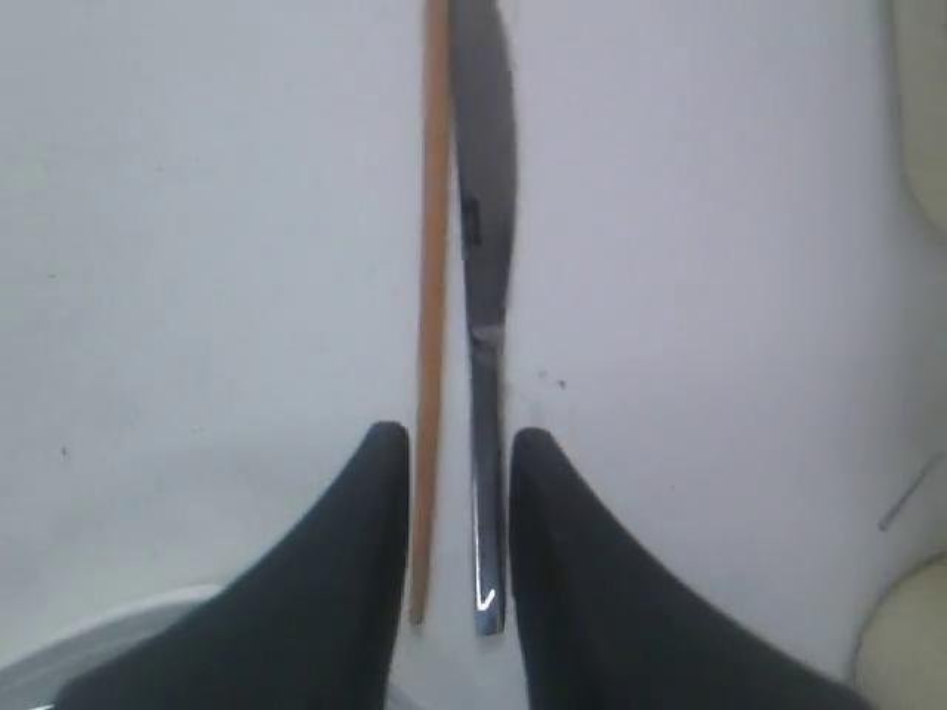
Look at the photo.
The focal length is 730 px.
**Question:** If the hand keeps moving straight where it points, how far until the fingertips are level with the chopstick at (x=435, y=222)? Tell me briefly.
**Answer:** 0.102 metres from the fingertips.

**Question:** Can you tell me the distance from the gripper's fingers to the knife at (x=481, y=193)? Tell me briefly.
**Answer:** 0.112 metres away.

**Question:** How much left-right adjustment before the fingers are lined up with the chopstick at (x=435, y=222)? Tell me briefly.
**Answer:** About 0.008 metres left.

